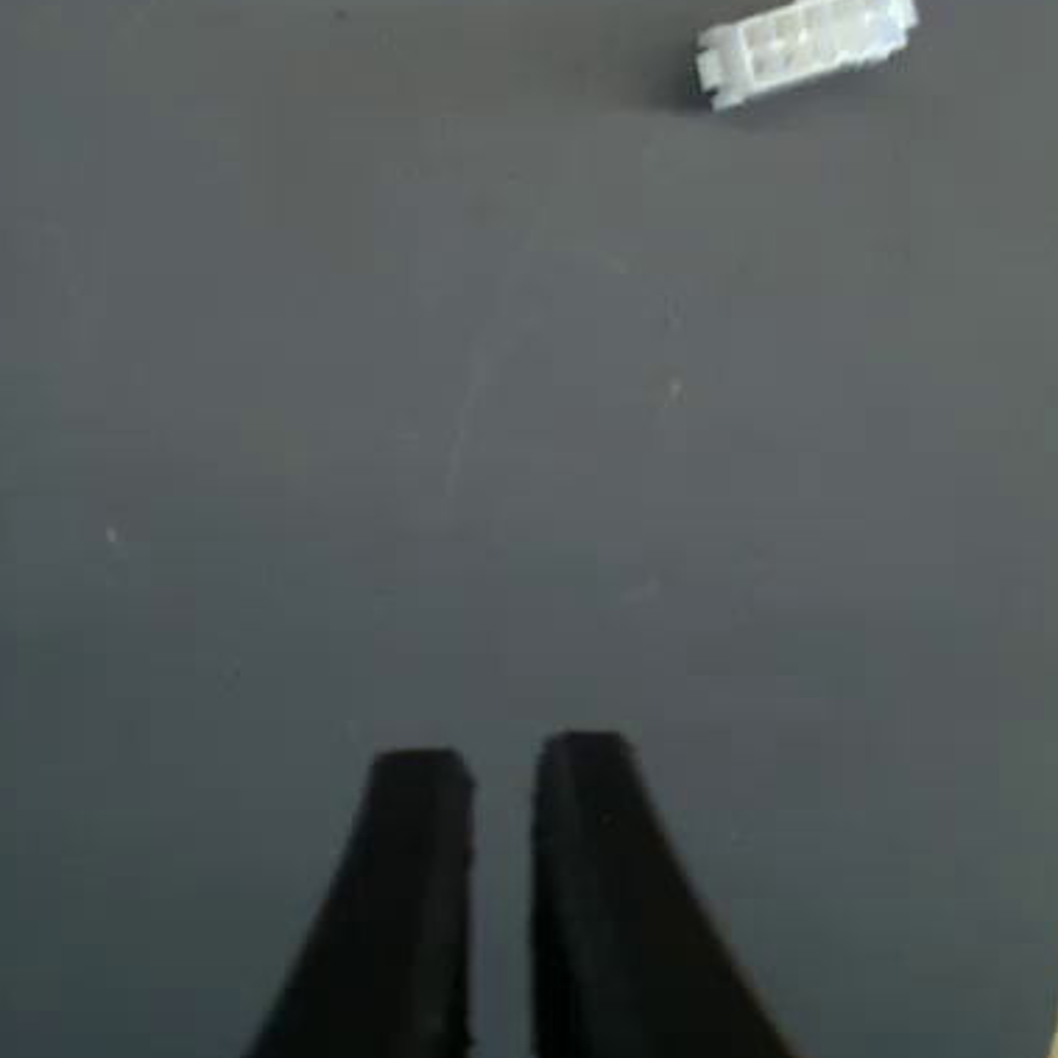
Question: camera to the white terminal distance pls
Answer: About 9in

